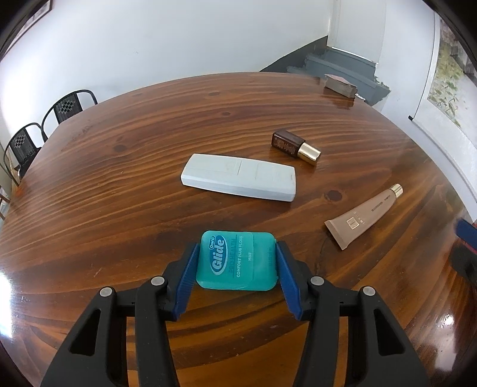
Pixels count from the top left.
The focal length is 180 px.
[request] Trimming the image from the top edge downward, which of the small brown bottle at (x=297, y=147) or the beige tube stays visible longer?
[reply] The beige tube.
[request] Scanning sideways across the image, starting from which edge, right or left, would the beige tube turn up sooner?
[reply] Right.
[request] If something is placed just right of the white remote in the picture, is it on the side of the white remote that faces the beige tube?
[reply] Yes.
